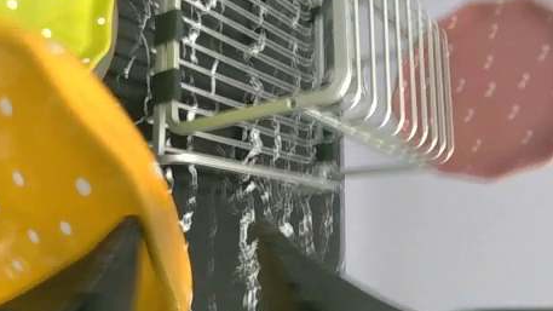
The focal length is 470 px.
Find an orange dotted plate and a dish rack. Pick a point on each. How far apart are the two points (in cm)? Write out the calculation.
Orange dotted plate: at (62, 176), depth ≈ 15.8 cm
Dish rack: at (293, 44), depth ≈ 73.1 cm
Difference in the image plane ≈ 26.7 cm
Depth difference = 73.1 − 15.8 = 57.3 cm
Distance = √(difference in the image plane² + depth difference²) = √(26.7² + 57.3²) = 63.2 cm
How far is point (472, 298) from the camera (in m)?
0.696
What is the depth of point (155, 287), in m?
0.152
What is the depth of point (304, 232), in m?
0.718
